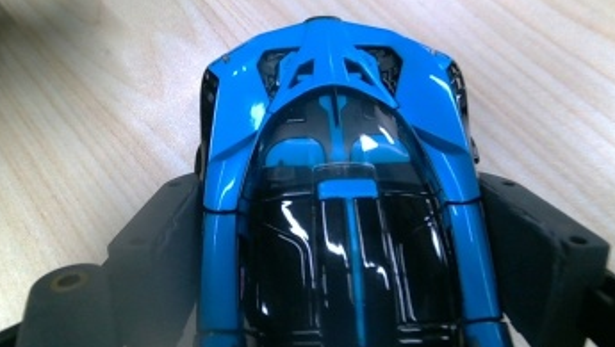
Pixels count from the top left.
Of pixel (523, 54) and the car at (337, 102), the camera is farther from pixel (523, 54).
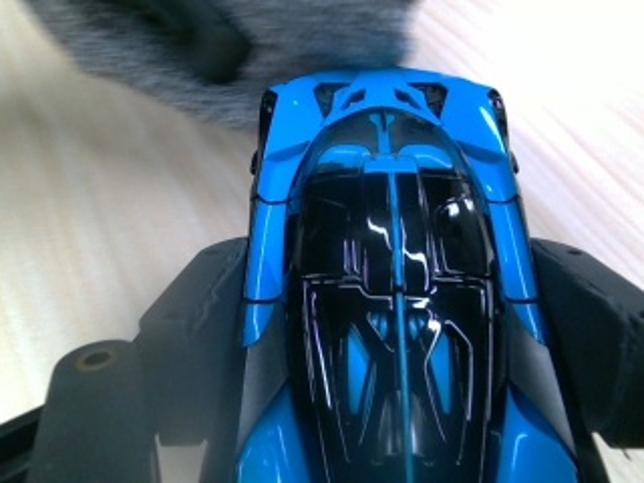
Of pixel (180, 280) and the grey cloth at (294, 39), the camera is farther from the grey cloth at (294, 39).
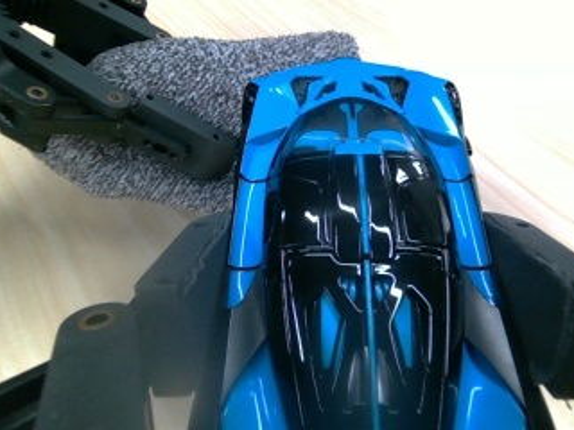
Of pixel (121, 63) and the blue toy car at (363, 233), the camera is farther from pixel (121, 63).
